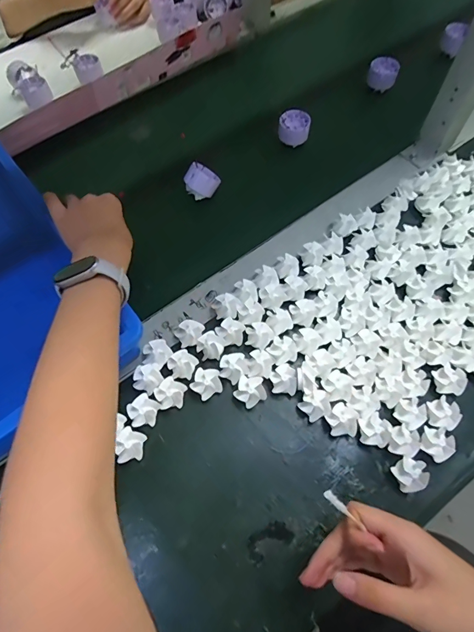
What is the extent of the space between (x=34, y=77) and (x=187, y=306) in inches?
19.56

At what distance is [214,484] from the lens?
374 millimetres

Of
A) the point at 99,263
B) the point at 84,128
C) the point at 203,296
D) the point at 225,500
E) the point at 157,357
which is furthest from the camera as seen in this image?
the point at 84,128

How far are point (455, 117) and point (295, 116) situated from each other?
22.2cm

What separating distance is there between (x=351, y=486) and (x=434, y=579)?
4.69 inches

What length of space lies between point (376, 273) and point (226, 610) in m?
0.385

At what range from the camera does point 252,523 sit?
1.182ft

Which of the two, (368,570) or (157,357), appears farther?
(157,357)

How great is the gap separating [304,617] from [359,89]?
2.520 ft

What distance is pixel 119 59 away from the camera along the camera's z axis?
2.296ft

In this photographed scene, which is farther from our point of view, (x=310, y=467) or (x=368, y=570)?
(x=310, y=467)

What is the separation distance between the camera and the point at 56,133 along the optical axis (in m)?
0.627

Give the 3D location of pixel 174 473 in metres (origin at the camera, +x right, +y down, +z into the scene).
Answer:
(-0.066, 0.166, 0.385)

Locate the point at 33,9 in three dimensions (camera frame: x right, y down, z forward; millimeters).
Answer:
(-385, -578, 692)

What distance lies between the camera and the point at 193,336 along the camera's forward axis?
0.425 m

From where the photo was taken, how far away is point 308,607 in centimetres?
33.3

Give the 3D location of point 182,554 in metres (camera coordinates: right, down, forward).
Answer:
(-0.052, 0.229, 0.352)

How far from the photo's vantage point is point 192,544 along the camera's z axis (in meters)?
0.355

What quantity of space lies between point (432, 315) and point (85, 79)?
671mm

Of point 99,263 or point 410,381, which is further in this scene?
point 410,381

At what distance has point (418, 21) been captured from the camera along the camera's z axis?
1022mm

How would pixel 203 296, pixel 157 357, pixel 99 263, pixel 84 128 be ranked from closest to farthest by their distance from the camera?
pixel 99 263 → pixel 157 357 → pixel 203 296 → pixel 84 128

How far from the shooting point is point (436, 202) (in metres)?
0.501
